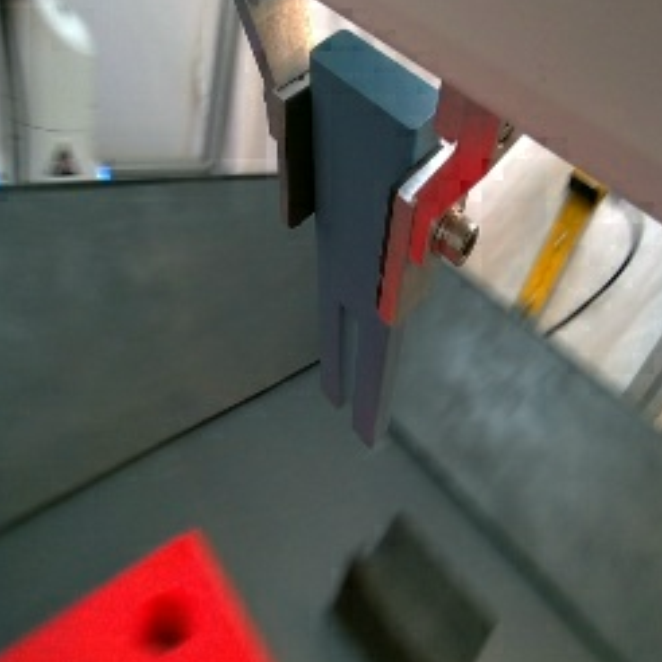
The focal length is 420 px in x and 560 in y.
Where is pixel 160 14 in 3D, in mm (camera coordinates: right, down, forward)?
(-363, -504, 882)

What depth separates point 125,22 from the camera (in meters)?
0.84

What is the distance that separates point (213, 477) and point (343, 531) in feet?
0.48

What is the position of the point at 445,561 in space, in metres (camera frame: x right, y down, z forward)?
(0.128, 0.194, 0.473)

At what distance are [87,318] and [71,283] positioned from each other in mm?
28

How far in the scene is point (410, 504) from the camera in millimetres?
512

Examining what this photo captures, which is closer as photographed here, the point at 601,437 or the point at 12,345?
the point at 12,345

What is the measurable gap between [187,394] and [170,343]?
4.6cm

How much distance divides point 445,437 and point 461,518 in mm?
79

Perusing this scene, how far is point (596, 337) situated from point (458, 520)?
30.5 cm

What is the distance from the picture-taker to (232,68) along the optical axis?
3.109 feet

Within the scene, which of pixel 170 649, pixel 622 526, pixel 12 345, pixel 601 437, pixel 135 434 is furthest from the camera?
pixel 601 437

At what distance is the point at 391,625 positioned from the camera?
13.43 inches

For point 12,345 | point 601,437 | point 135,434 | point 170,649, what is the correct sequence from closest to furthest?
point 170,649 < point 12,345 < point 135,434 < point 601,437

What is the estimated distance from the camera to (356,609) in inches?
14.36

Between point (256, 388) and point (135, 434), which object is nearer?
point (135, 434)

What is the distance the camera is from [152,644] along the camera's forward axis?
11.70 inches

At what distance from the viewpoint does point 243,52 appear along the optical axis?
0.93 metres

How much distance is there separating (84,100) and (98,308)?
25.1cm

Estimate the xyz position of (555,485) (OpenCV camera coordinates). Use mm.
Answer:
(275, 142, 517)

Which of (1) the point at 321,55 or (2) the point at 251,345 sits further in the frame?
(2) the point at 251,345

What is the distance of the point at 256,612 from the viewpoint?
0.37 meters

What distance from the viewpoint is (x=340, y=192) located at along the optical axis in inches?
5.77
